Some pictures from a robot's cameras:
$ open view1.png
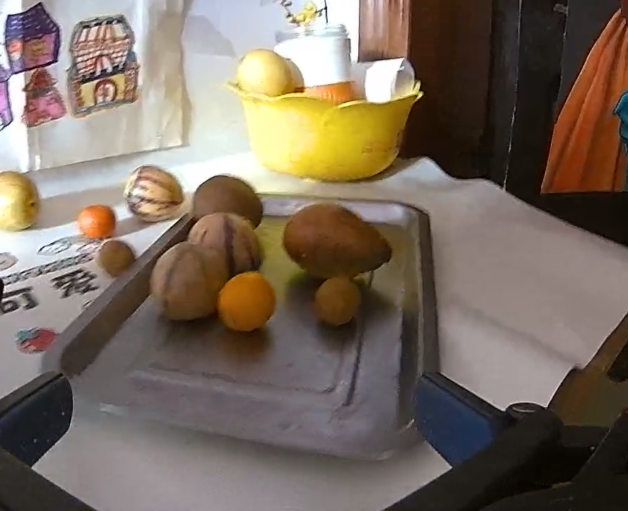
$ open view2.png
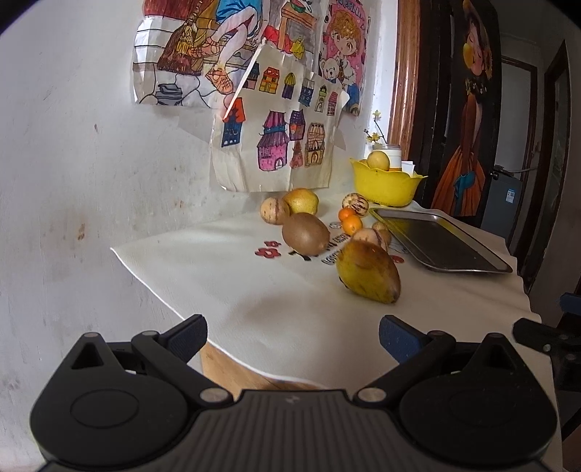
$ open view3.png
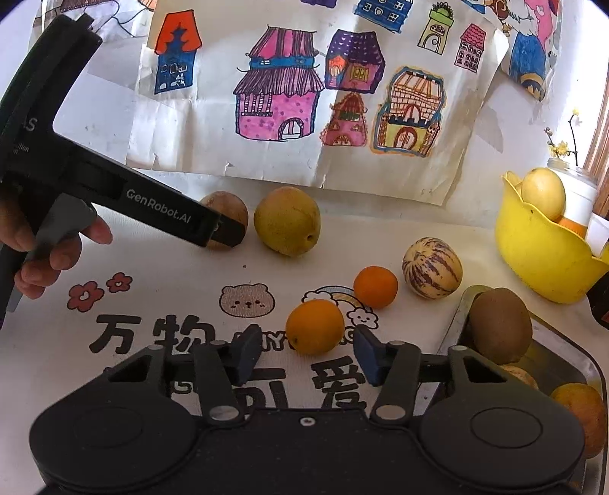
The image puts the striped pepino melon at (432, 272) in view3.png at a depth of 20.5 centimetres.
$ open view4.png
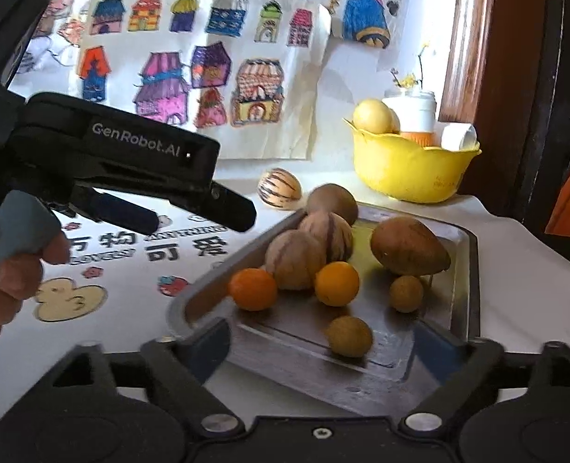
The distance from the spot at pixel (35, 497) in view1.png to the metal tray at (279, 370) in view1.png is 22.2 centimetres.
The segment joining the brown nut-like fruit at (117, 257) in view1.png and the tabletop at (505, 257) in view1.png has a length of 30.4 centimetres.
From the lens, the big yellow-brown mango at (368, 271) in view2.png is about 23.8 centimetres away.
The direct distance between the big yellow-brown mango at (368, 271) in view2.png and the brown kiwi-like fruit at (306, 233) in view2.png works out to 11.0 centimetres.
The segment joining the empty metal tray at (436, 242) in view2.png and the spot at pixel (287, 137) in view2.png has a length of 34.3 centimetres.
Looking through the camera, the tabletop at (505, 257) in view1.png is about 41.8 centimetres away.
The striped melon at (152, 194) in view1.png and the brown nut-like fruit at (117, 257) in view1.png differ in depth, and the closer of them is the brown nut-like fruit.
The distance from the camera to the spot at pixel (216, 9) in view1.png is 56.4 centimetres.
